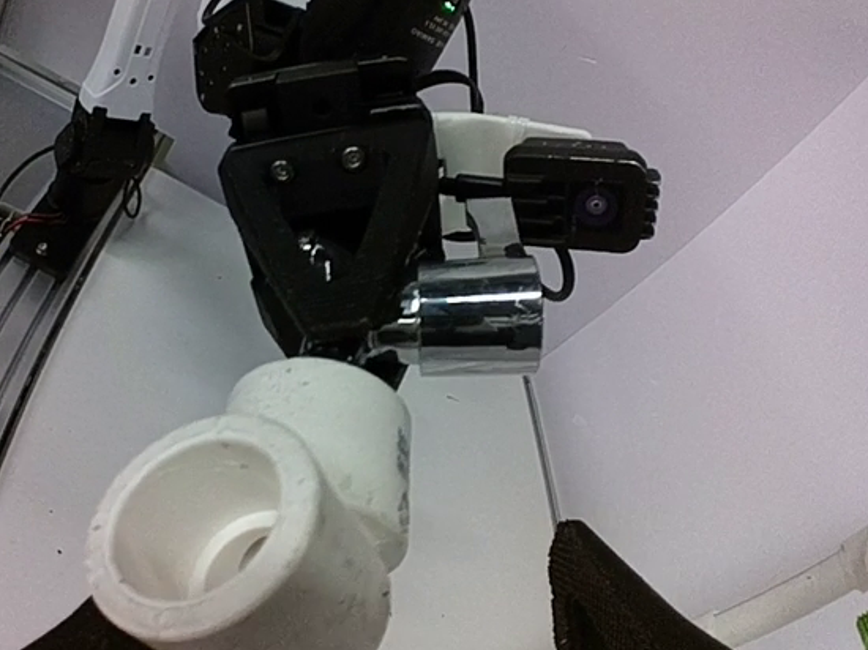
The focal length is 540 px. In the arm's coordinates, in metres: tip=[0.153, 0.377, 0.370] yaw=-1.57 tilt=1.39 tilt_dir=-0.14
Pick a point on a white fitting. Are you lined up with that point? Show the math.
White fitting: at (224, 549)
Where the gripper would land if lowered vertically: below the image
Offset right in the image ≈ -0.033 m
Offset up in the image ≈ -0.011 m (as if seen from straight overhead; perspective puts the point's pixel above the landing spot)
Image right, in the arm's axes = (cos(yaw), sin(yaw)) = (cos(-1.57), sin(-1.57)) = (0.001, -1.000)
Image up, in the arm's axes = (-sin(yaw), cos(yaw)) = (1.000, 0.001)
Move = offset right × image right + offset up × image up = -0.033 × (0.001, -1.000) + (-0.011) × (1.000, 0.001) = (-0.011, 0.033) m
Goal = tip + move = (0.153, 0.377) + (-0.011, 0.033) = (0.142, 0.410) m
Distance to move = √((-0.011)² + 0.033²) = 0.035 m
Lined up (within 0.02 m)? 0.035 ≥ 0.02, so no
